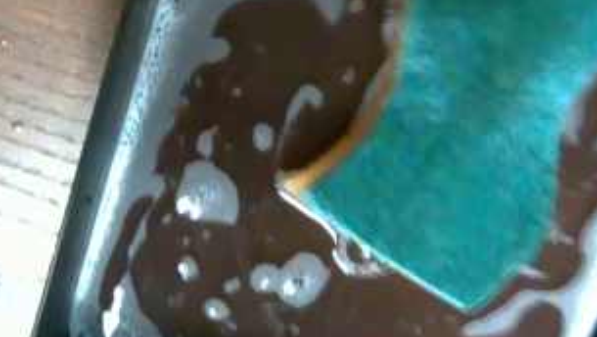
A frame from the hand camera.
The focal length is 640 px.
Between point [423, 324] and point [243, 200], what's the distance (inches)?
Straight line: 3.0 inches.
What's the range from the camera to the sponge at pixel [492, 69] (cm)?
Depth: 18.4 centimeters.
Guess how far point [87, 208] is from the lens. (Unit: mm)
The camera is 191 millimeters from point [87, 208].
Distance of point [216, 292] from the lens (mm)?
Roughly 204 millimeters.
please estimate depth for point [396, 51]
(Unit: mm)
Looks like 186 millimeters.
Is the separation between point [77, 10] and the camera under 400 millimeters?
yes
